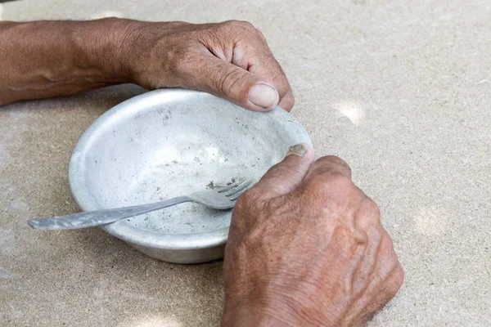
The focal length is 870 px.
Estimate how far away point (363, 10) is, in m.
0.756
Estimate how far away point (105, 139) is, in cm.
56.5
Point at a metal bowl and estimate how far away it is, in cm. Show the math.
Location: (175, 166)
Endpoints: (74, 197), (301, 127)
Apparent size = √((301 - 74)² + (197 - 127)²) = 238 px
Real size ≈ 16.0 cm
Depth = focal length · real size / apparent size = 870 · 16.0 / 238 = 58.5 cm
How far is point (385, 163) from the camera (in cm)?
59.4
